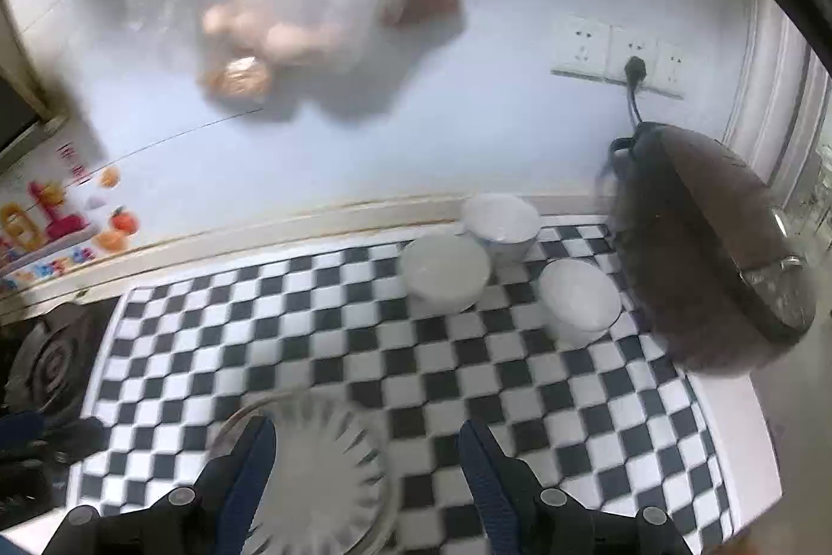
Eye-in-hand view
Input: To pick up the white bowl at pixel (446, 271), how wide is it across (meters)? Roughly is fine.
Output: My estimate is 0.10 meters.
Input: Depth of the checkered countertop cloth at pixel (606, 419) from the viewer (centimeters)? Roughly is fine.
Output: Roughly 35 centimeters from the viewpoint.
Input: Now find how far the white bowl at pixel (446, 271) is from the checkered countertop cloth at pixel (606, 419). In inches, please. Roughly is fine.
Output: Best guess: 10 inches.
